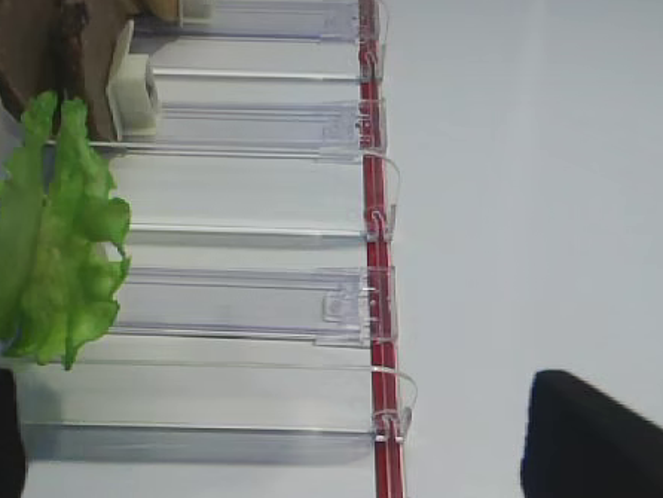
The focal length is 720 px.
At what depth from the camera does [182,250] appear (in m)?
0.352

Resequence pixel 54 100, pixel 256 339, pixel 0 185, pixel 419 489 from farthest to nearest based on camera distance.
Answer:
pixel 256 339
pixel 419 489
pixel 54 100
pixel 0 185

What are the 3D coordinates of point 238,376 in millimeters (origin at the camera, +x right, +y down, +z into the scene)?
(-40, 56, 313)

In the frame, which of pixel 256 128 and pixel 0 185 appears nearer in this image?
pixel 0 185

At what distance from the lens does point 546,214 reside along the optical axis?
38.0 cm

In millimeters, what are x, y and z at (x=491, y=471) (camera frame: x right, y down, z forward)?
(63, 89, 296)

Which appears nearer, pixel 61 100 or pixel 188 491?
pixel 188 491

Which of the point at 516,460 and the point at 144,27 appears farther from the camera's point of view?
the point at 144,27

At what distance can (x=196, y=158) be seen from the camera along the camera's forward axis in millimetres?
389

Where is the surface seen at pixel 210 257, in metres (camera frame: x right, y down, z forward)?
(-0.059, 0.004, 0.349)

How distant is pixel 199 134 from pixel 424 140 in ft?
0.408

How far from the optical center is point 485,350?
1.080ft

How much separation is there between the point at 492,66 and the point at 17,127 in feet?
0.918

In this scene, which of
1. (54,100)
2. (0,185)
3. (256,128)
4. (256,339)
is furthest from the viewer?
(256,128)

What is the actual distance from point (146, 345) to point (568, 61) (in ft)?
1.001

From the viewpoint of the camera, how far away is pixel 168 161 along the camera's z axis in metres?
0.386

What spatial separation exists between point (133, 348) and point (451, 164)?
0.635 ft

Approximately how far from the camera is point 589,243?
0.370 metres

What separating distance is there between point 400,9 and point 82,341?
0.327 m

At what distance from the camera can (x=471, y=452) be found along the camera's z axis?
11.81 inches

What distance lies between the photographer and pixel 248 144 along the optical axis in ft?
1.301

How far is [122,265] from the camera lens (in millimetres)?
239
